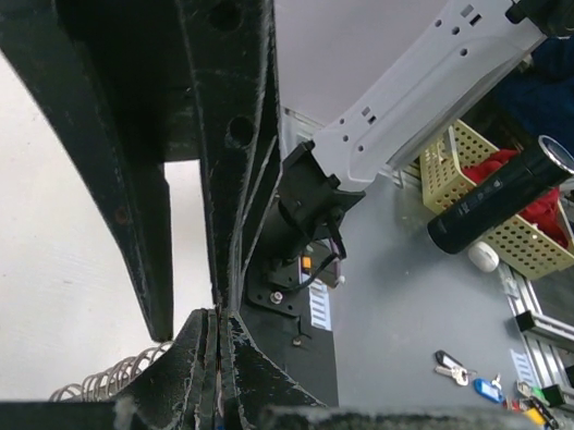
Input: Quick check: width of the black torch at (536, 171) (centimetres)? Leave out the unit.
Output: 6.7
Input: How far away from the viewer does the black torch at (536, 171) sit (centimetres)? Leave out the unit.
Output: 63.8
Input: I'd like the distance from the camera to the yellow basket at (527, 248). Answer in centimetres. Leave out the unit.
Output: 80.7
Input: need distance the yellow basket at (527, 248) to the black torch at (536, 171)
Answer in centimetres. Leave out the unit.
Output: 22.0
